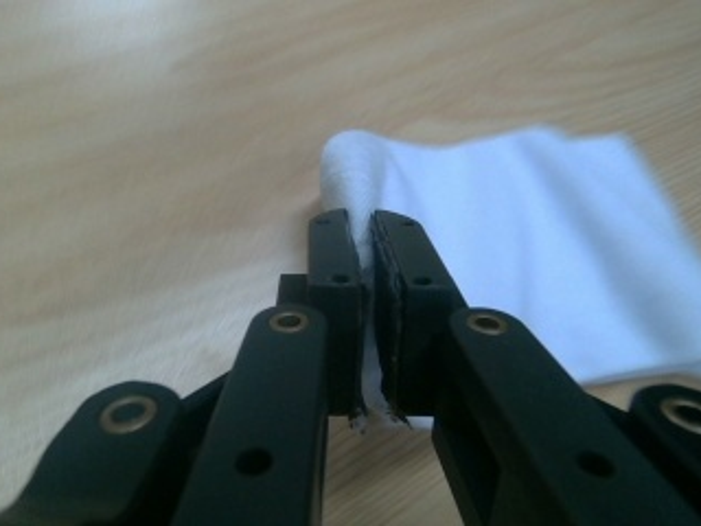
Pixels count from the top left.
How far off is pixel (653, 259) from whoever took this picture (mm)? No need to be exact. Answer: Around 157 mm.
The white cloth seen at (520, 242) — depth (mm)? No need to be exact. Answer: Its depth is about 151 mm.
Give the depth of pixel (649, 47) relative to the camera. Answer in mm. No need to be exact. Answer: Looks like 213 mm.
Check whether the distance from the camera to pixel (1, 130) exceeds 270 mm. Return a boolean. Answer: false
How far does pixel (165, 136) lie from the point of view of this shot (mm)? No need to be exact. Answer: Maybe 142 mm.
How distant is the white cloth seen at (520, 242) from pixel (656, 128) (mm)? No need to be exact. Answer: 93 mm or so.
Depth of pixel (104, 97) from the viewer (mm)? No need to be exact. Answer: Around 143 mm.
